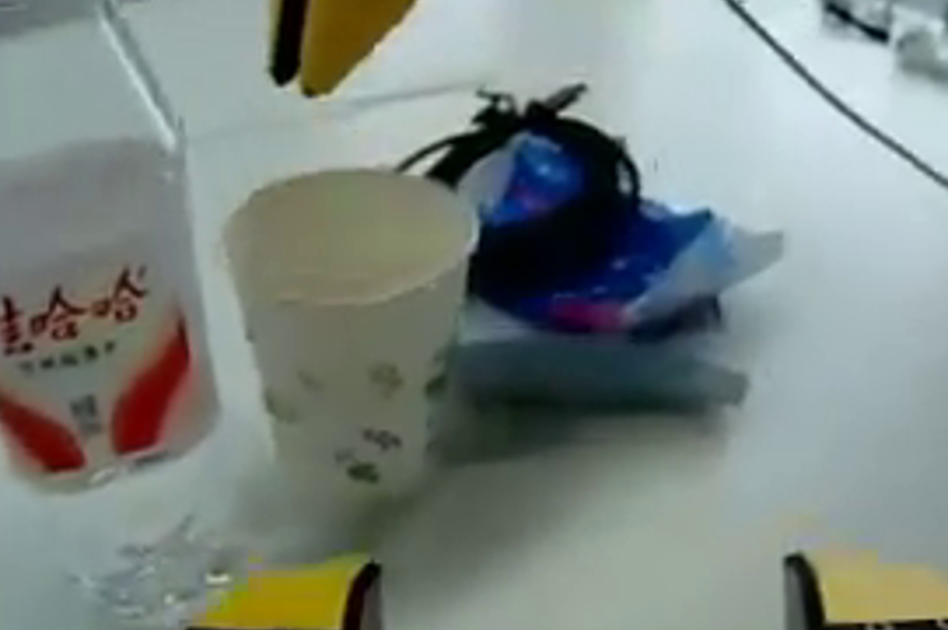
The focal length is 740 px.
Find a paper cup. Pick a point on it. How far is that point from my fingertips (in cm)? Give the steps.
Where the fingertips would meet: pixel (546, 536), depth: about 12.4 cm
Paper cup: pixel (351, 260), depth: about 21.6 cm
Ahead = object depth - fingertip depth = 21.6 - 12.4 = 9.2 cm
Right of the fingertips: about -6.0 cm
Down from the fingertips: about -4.7 cm
Straight-line distance = sqrt(ahead^2 + right^2 + down^2) = sqrt(9.2^2 + (-6.0)^2 + (-4.7)^2) = 11.9 cm
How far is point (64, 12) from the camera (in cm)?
9.8
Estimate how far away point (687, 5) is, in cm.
110.7
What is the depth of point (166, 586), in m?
0.17
